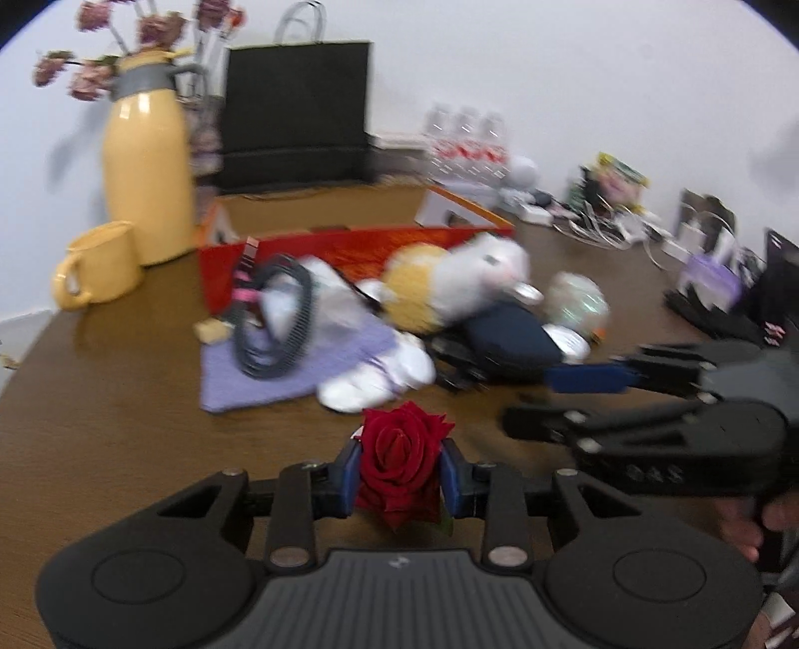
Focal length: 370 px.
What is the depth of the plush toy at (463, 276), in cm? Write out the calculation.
Real size ≈ 11.9 cm
Edges: (380, 300), (528, 258)
Size in the image = √((528 − 380)² + (300 − 258)²) = 154 px
Depth = focal length × real size / size in the image = 370 × 11.9 / 154 = 28.6 cm
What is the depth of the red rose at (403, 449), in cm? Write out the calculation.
Real size ≈ 5.3 cm
Edges: (392, 527), (411, 402)
Size in the image = √((411 − 392)² + (527 − 402)²) = 126 px
Depth = focal length × real size / size in the image = 370 × 5.3 / 126 = 15.6 cm
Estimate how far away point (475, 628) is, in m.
0.043
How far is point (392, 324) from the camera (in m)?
0.299
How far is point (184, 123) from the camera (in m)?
0.374
